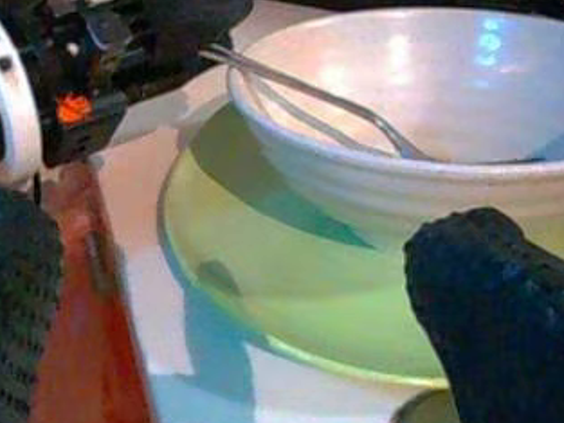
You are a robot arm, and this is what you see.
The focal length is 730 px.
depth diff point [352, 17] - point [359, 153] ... 11.3 centimeters
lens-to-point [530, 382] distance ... 7.8 centimeters
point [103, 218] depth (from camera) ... 33.3 centimeters
